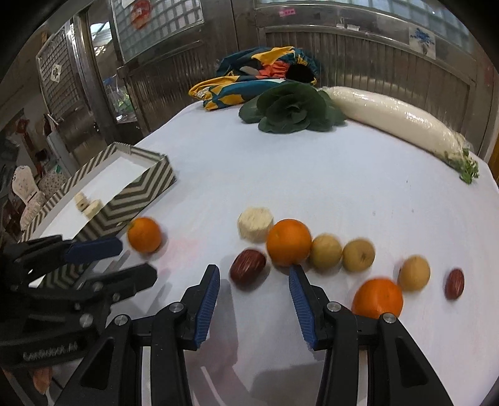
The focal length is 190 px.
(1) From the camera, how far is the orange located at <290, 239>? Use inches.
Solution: 4.5
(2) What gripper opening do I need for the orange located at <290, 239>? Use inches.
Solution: 1.1
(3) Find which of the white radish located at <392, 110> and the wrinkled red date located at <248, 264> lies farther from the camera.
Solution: white radish
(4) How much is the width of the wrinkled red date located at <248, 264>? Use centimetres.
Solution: 1.8
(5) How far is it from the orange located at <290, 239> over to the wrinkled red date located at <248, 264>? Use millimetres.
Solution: 30
